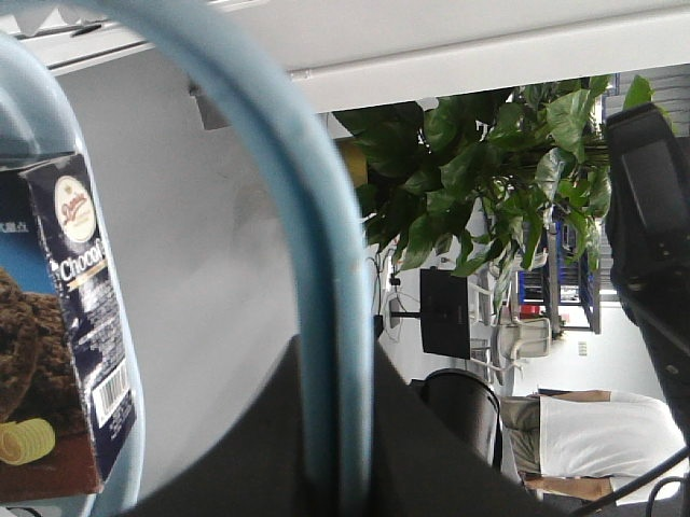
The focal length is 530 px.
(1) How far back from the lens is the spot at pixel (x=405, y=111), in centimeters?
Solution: 174.3 centimeters
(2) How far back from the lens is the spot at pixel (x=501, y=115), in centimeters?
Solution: 155.2 centimeters
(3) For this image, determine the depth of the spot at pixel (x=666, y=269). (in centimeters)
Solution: 26.9 centimeters
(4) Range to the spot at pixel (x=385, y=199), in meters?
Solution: 1.876 meters
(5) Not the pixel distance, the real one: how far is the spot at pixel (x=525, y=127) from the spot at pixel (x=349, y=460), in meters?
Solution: 1.628 meters
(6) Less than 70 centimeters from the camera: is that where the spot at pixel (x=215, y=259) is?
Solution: No
